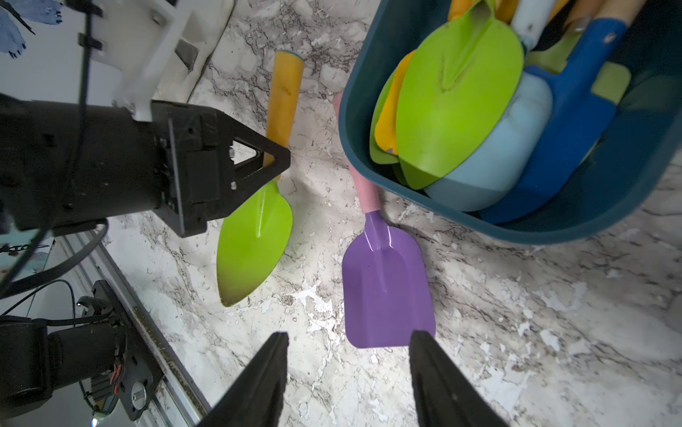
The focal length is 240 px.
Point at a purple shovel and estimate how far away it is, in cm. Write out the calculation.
Position in the image: (387, 297)
Endpoints: (343, 256), (420, 251)
Size in the image = √((420 - 343)² + (256 - 251)²) = 77 px
Real size ≈ 6.5 cm
Distance = focal length × real size / size in the image = 240 × 6.5 / 77 = 20.3 cm
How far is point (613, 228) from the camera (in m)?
0.154
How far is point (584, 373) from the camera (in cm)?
15.2
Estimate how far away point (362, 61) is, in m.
0.166
